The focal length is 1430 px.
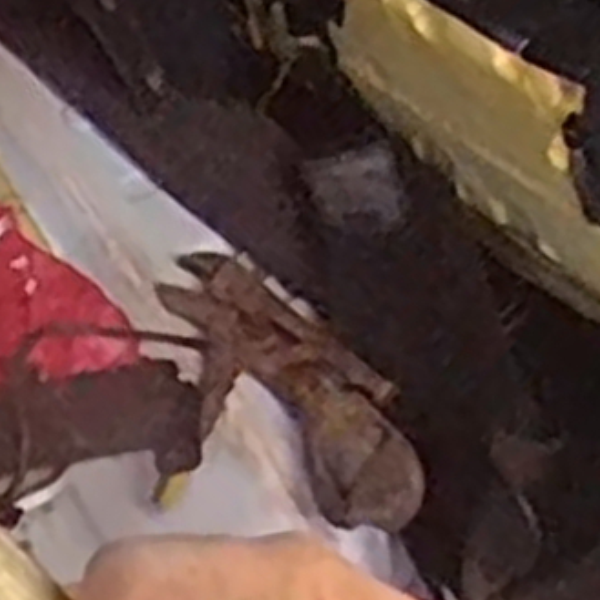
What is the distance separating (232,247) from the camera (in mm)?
1145

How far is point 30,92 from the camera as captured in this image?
1.228m

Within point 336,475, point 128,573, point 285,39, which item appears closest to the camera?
point 128,573

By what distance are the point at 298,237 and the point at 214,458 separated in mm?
190

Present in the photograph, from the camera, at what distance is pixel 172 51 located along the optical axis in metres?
1.231

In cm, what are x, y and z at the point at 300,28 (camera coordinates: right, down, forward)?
(0.0, -22.9, 119.8)

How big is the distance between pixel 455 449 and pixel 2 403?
325mm

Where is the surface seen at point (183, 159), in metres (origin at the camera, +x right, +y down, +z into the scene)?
(-0.096, -0.115, 1.179)

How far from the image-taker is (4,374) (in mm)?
1064

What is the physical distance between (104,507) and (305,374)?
0.172 m

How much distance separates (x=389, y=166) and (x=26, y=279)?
298 mm

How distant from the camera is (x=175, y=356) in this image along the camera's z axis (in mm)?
1083

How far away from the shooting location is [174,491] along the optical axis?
1.047 meters

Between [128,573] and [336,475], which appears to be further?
[336,475]

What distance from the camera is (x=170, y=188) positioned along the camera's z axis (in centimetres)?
119.1

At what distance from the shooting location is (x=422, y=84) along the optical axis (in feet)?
3.595

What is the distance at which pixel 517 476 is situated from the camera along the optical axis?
40.34 inches

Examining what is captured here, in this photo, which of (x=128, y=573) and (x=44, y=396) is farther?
(x=44, y=396)

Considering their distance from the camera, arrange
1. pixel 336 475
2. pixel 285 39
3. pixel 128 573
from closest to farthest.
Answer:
pixel 128 573
pixel 336 475
pixel 285 39

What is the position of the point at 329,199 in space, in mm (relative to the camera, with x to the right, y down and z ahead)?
(23, -79, 1131)

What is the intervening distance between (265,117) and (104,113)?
13.5cm

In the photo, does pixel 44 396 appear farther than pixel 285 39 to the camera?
No

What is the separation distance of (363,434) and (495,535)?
121 mm
